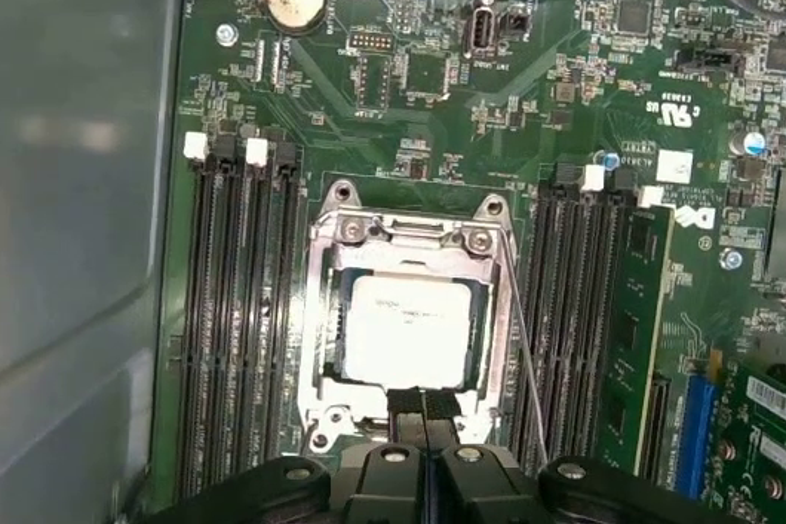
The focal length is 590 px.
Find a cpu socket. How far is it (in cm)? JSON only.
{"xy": [408, 297], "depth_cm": 21.3}
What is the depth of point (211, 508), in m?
0.10
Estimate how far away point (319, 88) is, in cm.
21.5
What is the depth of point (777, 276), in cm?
21.9
